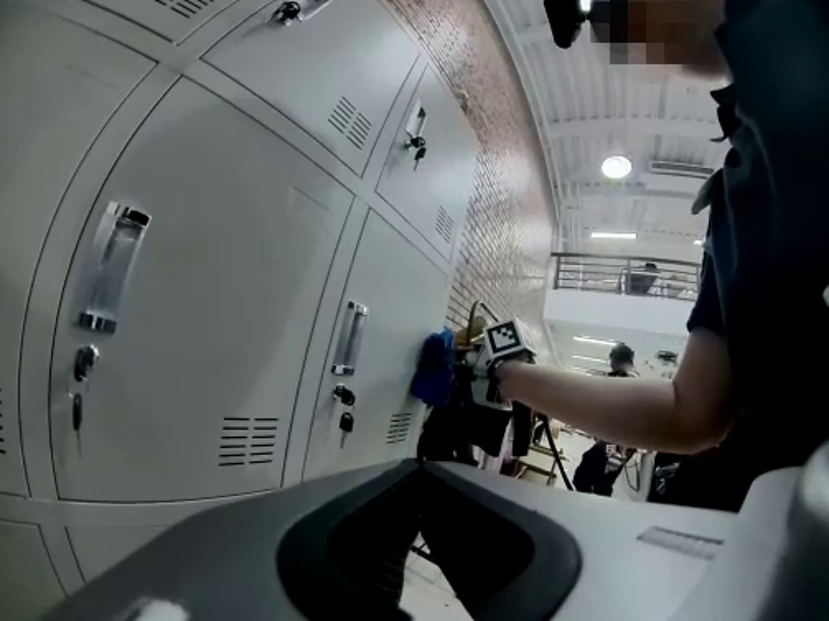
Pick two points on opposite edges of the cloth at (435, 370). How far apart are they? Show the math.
Real span ~ 16.4 cm
Edges: (426, 405), (447, 329)
Span in the image = sqrt((447 - 426)**2 + (405 - 329)**2) = 79 px
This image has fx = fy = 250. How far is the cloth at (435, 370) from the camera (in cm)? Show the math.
Distance = focal length * real span / span in the image = 250 * 16.4 / 79 = 51.9 cm
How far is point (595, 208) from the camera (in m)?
3.983
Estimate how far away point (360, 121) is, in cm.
29.6
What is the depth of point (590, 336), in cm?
458.7
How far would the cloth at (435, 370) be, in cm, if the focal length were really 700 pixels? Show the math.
Distance = focal length * real span / span in the image = 700 * 16.4 / 79 = 145.3 cm
